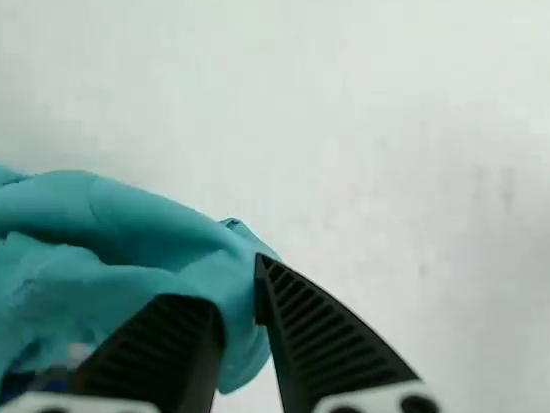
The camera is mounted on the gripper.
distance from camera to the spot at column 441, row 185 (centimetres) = 27
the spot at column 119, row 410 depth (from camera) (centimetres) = 7
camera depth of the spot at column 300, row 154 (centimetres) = 28
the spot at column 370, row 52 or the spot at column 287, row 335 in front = spot at column 287, row 335
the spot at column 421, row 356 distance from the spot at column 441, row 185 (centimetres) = 11
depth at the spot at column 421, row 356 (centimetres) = 28
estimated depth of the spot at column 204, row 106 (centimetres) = 29
